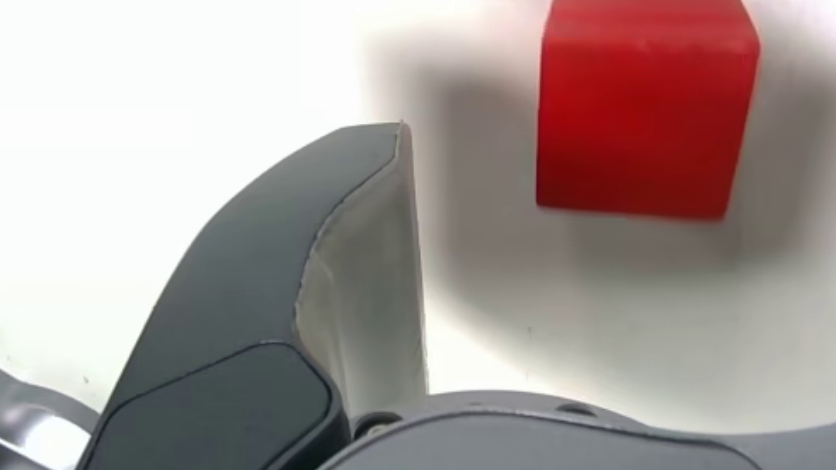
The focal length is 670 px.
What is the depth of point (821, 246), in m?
0.180
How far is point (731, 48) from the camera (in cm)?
12.1
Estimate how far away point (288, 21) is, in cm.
18.7
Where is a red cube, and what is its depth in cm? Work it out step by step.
Location: (649, 67)
Opposite edges: (539, 93), (748, 104)
Apparent size = √((748 - 539)² + (104 - 93)²) = 209 px
Real size ≈ 3.9 cm
Distance = focal length · real size / apparent size = 670 · 3.9 / 209 = 12.5 cm
